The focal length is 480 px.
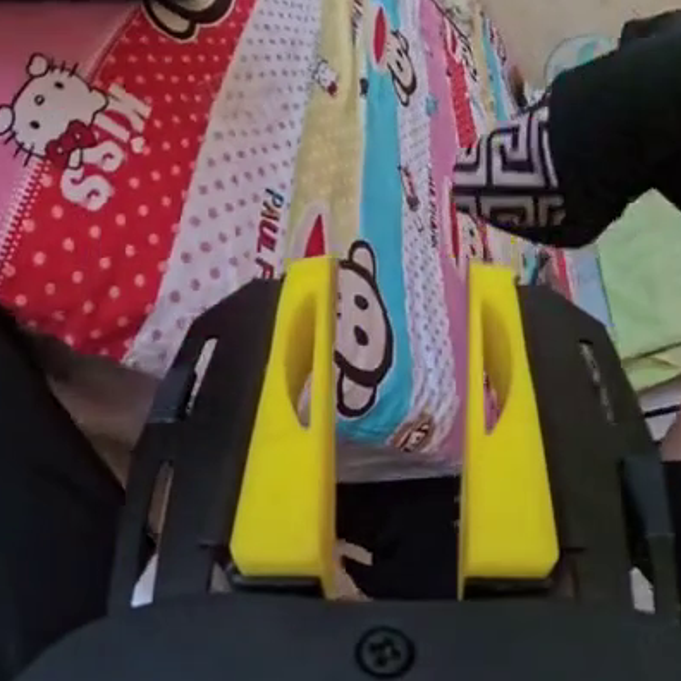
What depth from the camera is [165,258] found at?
0.403 meters

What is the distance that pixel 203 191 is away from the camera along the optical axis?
0.443 metres

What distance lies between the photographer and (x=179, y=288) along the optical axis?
16.28 inches

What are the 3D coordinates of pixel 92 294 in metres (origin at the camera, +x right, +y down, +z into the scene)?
(-0.199, -0.031, 0.363)

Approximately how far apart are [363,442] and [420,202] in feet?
1.470

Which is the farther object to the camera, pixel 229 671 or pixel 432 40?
pixel 432 40

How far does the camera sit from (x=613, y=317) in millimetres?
2401

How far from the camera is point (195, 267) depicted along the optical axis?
424 mm

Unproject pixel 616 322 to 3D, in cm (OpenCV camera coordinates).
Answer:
(151.9, -7.0, 239.7)

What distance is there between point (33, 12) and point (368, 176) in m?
0.512

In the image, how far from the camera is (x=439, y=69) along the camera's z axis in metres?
1.136

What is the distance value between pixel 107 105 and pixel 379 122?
52.8cm

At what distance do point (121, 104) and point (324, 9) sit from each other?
0.517m

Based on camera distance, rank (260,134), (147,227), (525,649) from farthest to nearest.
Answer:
(260,134)
(147,227)
(525,649)

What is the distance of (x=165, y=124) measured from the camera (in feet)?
1.372

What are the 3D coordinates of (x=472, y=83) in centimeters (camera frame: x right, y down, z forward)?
(40.4, -81.1, 135.1)

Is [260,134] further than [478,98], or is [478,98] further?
[478,98]

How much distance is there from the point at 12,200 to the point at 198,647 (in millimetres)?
365

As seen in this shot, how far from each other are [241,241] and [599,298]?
2.717 metres

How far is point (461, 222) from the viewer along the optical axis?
97.7 centimetres

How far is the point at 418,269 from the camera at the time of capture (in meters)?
0.781

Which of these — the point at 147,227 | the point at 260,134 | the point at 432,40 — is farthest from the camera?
the point at 432,40

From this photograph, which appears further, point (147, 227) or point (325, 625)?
point (147, 227)
